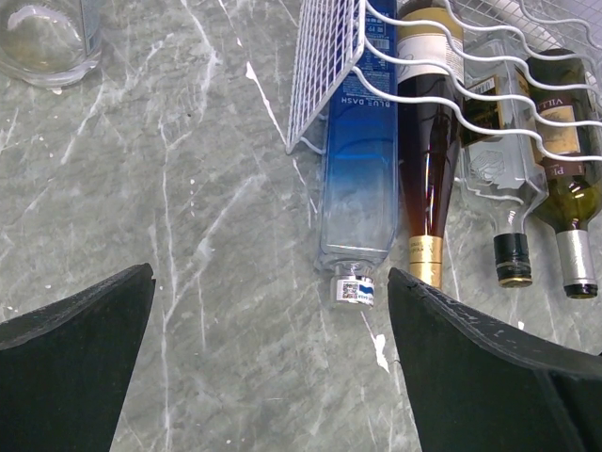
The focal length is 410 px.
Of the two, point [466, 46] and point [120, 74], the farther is point [466, 46].
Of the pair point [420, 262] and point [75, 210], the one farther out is point [420, 262].
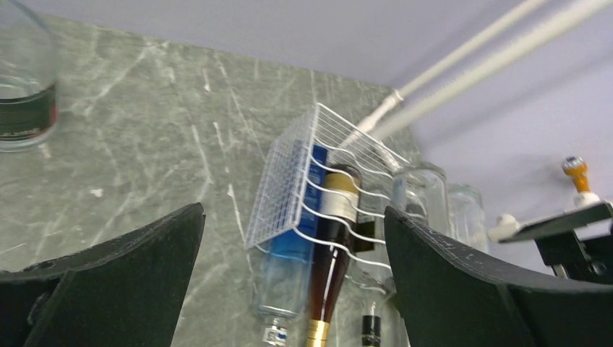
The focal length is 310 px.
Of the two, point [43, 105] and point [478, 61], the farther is point [478, 61].
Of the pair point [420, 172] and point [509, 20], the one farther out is point [509, 20].
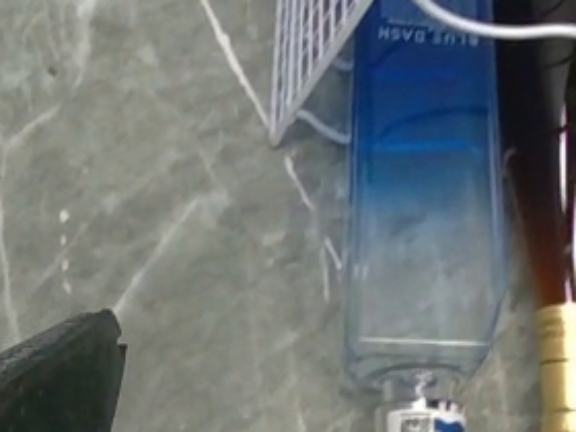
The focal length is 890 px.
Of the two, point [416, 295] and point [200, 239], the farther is point [200, 239].
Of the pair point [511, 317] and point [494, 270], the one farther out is point [511, 317].
